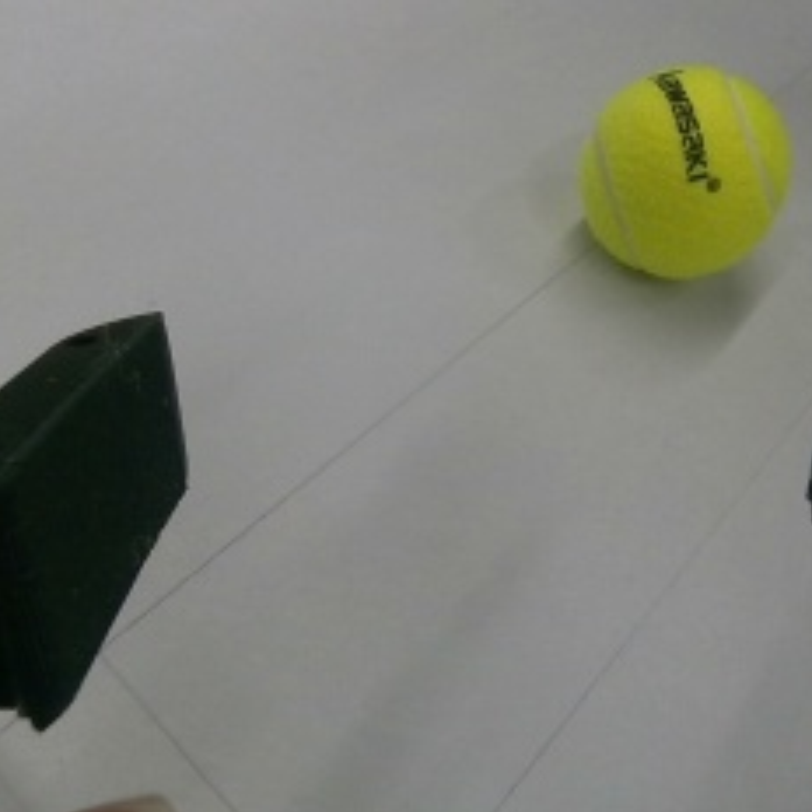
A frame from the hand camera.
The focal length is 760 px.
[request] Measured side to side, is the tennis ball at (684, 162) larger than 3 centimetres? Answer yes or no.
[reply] Yes.
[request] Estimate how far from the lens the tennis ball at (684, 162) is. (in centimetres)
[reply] About 22.1 centimetres.
